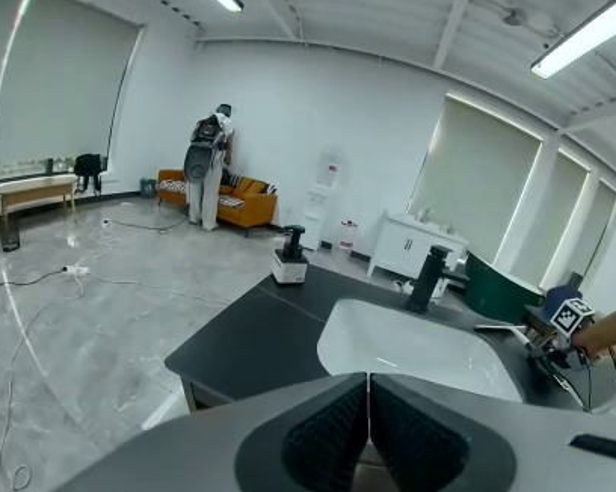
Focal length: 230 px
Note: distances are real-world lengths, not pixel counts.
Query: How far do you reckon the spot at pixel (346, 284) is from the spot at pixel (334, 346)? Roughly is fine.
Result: ~23 centimeters.
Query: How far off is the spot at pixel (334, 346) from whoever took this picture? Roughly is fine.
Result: ~43 centimeters.
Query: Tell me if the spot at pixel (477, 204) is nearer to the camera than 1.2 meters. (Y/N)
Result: N.
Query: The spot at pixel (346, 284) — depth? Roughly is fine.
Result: ~63 centimeters.
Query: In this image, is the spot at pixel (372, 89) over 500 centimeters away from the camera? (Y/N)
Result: N.
